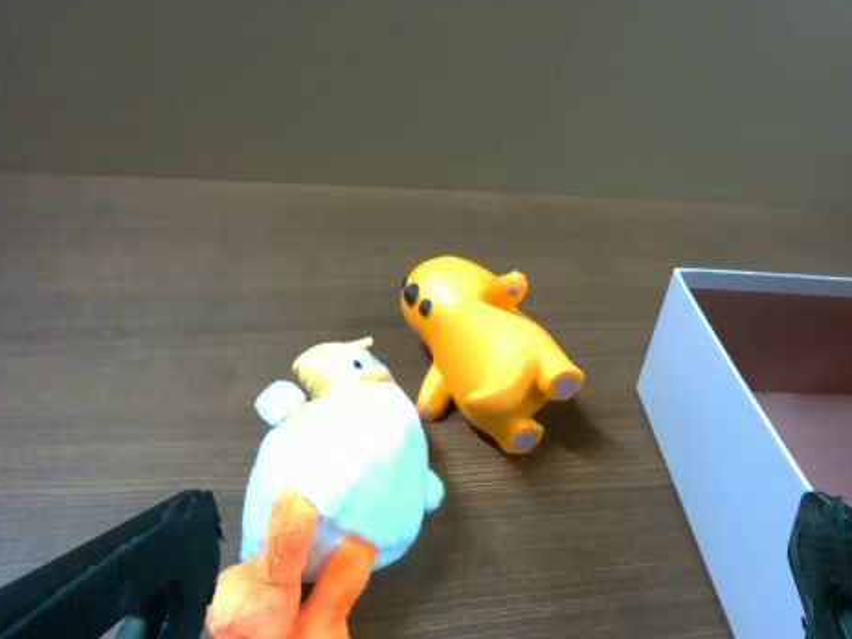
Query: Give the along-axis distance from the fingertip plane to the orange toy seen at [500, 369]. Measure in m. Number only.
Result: 0.191
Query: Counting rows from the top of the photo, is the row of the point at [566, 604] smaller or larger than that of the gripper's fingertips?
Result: larger
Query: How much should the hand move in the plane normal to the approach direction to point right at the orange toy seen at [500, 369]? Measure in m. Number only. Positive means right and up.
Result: (-0.004, -0.090)
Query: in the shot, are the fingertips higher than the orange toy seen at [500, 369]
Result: no
